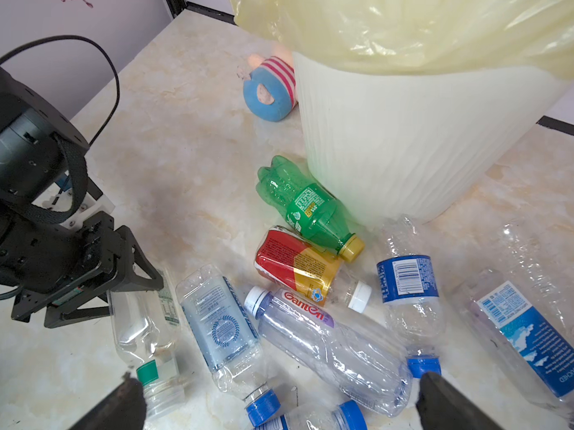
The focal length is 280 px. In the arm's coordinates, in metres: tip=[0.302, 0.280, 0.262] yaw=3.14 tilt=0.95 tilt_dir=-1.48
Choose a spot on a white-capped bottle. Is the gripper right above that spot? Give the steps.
White-capped bottle: pixel (304, 314)
Where the gripper would land: (305, 386)
Gap right in the image ~ 0.003 m
Gap up in the image ~ 0.063 m
Image right, in the arm's axes = (cos(yaw), sin(yaw)) = (cos(3.14), sin(3.14)) = (-1.000, 0.002)
Image up, in the arm's axes = (-sin(yaw), cos(yaw)) = (-0.002, -1.000)
Move = gap right * image right + gap up * image up = 0.003 * (-1.000, 0.002) + 0.063 * (-0.002, -1.000) = (-0.003, -0.063) m
Goal = tip + move = (0.302, 0.280) + (-0.003, -0.063) = (0.299, 0.217) m
Length of the move = sqrt((-0.003)**2 + (-0.063)**2) = 0.063 m
Lined up (within 0.02 m)? 0.063 >= 0.02, so no
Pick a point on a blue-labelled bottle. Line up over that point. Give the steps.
Blue-labelled bottle: pixel (534, 342)
Where the gripper would land: (305, 386)
Gap right in the image ~ 0.212 m
Gap up in the image ~ 0.031 m
Image right, in the arm's axes = (cos(yaw), sin(yaw)) = (cos(3.14), sin(3.14)) = (-1.000, 0.002)
Image up, in the arm's axes = (-sin(yaw), cos(yaw)) = (-0.002, -1.000)
Move = gap right * image right + gap up * image up = 0.212 * (-1.000, 0.002) + 0.031 * (-0.002, -1.000) = (-0.212, -0.031) m
Goal = tip + move = (0.302, 0.280) + (-0.212, -0.031) = (0.090, 0.249) m
Length of the move = sqrt((-0.212)**2 + (-0.031)**2) = 0.214 m
Lined up before the move (within 0.02 m)? 0.214 >= 0.02, so no
